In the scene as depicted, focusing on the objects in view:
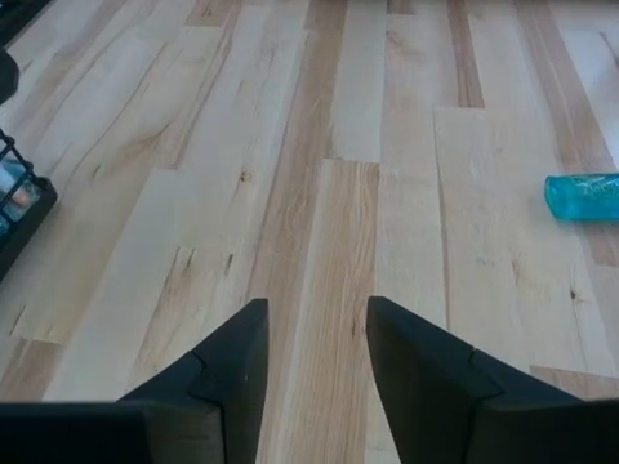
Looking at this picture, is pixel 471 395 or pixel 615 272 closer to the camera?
pixel 471 395

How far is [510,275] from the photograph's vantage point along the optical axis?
272mm

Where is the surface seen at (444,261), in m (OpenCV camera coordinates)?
(0.087, 0.019, 0.277)

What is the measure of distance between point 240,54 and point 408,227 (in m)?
0.26

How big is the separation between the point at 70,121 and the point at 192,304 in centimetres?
22.4

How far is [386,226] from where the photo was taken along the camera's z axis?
11.54 inches

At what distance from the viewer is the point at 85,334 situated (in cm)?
24.1

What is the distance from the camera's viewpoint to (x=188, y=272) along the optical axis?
10.55 inches

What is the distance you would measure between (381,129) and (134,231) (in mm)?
212

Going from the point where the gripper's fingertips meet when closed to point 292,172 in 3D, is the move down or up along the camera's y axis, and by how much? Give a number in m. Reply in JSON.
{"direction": "up", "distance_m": 0.066}

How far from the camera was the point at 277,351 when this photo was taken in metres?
0.24

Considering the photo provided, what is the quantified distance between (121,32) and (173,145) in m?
0.20

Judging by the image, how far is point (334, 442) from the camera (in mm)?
211

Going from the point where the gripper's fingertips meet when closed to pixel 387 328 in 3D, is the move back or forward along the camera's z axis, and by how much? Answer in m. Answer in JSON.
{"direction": "back", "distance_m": 0.020}

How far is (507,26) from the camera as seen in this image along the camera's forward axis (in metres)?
0.45

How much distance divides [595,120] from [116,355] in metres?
0.41

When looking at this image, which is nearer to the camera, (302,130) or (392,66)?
(302,130)

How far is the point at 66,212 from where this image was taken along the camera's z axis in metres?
0.30

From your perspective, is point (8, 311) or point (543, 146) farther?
point (543, 146)

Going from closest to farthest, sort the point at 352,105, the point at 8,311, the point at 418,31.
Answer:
1. the point at 8,311
2. the point at 352,105
3. the point at 418,31

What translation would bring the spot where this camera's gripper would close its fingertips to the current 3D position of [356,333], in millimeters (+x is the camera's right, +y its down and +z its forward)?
(24, 39, 137)

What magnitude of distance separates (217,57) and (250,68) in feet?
0.14

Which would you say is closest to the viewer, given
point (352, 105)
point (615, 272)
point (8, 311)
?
point (8, 311)

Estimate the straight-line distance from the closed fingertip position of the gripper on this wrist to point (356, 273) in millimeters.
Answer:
163

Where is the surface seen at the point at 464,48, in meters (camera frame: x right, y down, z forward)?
(0.155, -0.184, 0.427)

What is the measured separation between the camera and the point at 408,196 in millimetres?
310

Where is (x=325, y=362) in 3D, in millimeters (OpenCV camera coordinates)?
(9, 74, 235)
